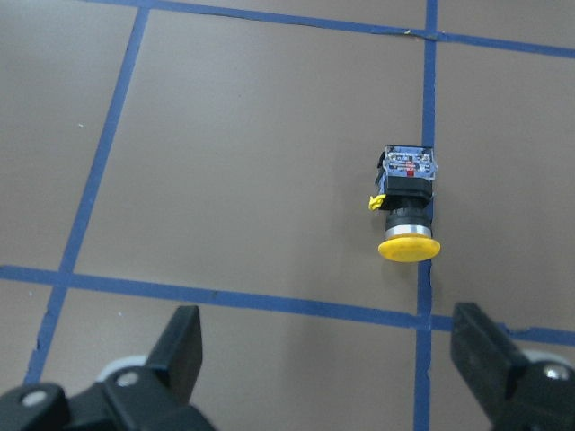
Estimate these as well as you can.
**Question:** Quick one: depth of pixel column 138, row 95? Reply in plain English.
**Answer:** The estimated depth of pixel column 138, row 95 from the camera is 32.4 centimetres.

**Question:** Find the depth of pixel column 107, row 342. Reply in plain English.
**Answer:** From the viewpoint of this photo, pixel column 107, row 342 is 26.5 centimetres away.

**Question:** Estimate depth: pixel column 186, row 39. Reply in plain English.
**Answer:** Looking through the camera, pixel column 186, row 39 is about 34.2 centimetres away.

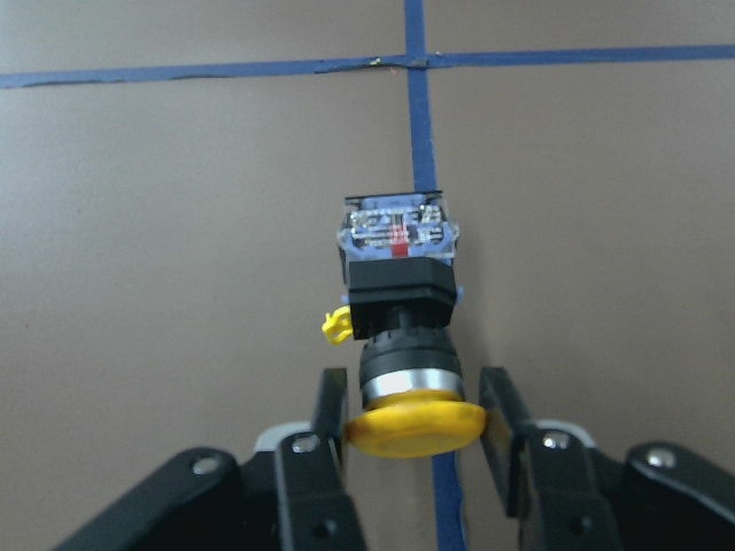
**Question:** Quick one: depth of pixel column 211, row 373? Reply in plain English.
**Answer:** The estimated depth of pixel column 211, row 373 from the camera is 17.7 centimetres.

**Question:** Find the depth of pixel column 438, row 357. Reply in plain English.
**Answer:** From the viewpoint of this photo, pixel column 438, row 357 is 14.5 centimetres away.

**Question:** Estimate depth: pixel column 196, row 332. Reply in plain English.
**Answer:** Looking through the camera, pixel column 196, row 332 is about 18.4 centimetres away.

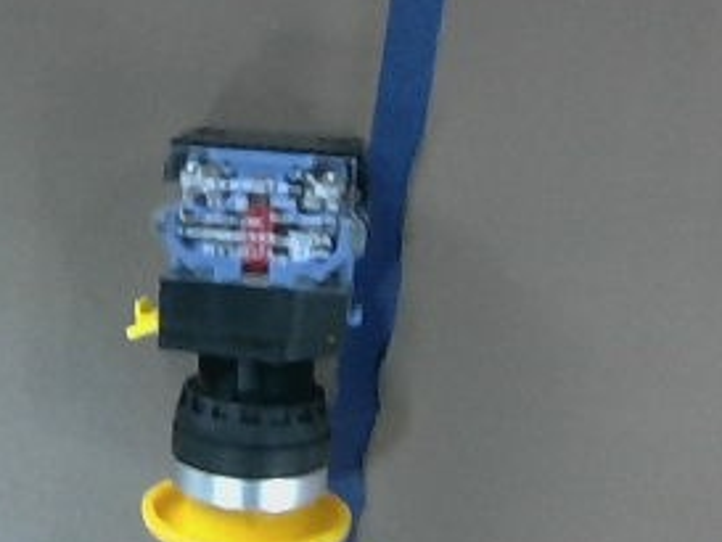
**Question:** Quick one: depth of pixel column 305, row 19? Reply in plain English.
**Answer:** The estimated depth of pixel column 305, row 19 from the camera is 22.5 centimetres.

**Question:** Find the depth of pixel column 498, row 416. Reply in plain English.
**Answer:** From the viewpoint of this photo, pixel column 498, row 416 is 24.4 centimetres away.

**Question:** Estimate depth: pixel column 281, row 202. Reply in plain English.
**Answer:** Looking through the camera, pixel column 281, row 202 is about 20.5 centimetres away.

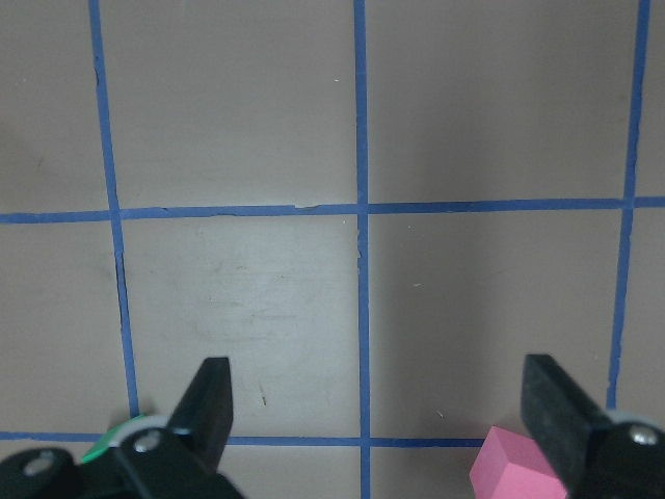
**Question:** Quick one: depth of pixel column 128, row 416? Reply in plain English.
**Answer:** The estimated depth of pixel column 128, row 416 from the camera is 50.2 centimetres.

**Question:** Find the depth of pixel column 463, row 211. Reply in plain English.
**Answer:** From the viewpoint of this photo, pixel column 463, row 211 is 44.5 centimetres away.

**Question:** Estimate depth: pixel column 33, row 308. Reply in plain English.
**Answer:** Looking through the camera, pixel column 33, row 308 is about 48.7 centimetres away.

